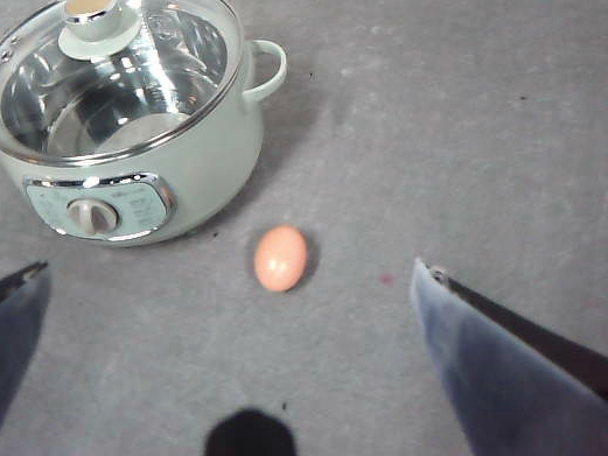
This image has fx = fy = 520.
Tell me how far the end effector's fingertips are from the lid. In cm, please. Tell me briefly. 43.6 cm away.
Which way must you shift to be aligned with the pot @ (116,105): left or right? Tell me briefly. From what I can see, left.
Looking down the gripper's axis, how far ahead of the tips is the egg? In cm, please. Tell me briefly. Approximately 25.6 cm.
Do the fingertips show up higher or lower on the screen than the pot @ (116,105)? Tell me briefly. The fingertips are lower in the camera image.
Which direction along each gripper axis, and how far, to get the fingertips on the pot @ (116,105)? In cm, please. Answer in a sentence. Move 13.3 cm to the left, 5.9 cm down and 42.4 cm forward.
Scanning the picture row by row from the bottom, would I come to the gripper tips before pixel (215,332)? No.
